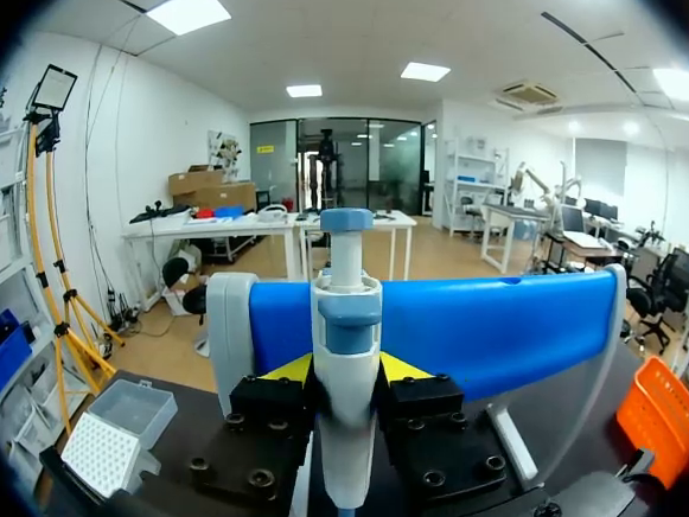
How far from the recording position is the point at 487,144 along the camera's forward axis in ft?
12.461

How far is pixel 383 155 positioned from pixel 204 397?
5.712m

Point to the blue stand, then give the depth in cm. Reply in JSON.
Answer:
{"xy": [486, 332], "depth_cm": 10.9}

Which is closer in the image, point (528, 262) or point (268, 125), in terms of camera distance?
point (528, 262)

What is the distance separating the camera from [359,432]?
0.085 meters

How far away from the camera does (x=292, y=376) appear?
0.085 m

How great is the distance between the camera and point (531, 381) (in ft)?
0.371

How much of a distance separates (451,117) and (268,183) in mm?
4137

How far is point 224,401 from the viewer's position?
0.331 ft

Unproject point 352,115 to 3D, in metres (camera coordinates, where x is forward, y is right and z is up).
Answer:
(4.937, 0.183, 3.160)

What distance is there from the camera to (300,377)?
0.275ft

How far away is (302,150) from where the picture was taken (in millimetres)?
5260

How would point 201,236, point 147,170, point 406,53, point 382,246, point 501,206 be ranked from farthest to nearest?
1. point 382,246
2. point 501,206
3. point 406,53
4. point 147,170
5. point 201,236

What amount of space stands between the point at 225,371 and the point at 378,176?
226.59 inches

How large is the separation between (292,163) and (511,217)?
15.063 feet

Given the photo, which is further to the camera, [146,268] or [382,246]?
[382,246]

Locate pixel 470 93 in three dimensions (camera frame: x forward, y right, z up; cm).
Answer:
(315.2, 209.2, 277.0)

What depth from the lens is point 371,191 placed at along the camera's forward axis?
18.264 feet
